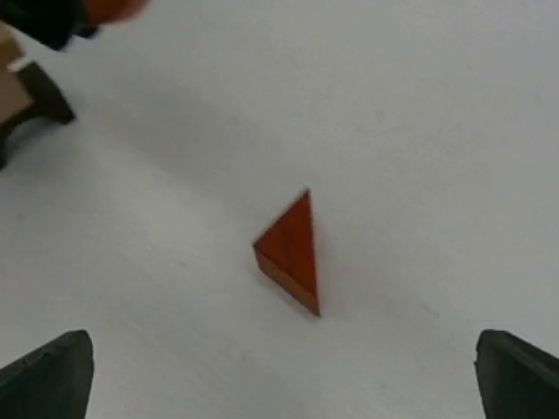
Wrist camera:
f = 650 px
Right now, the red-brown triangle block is 154 mm from the gripper tips.
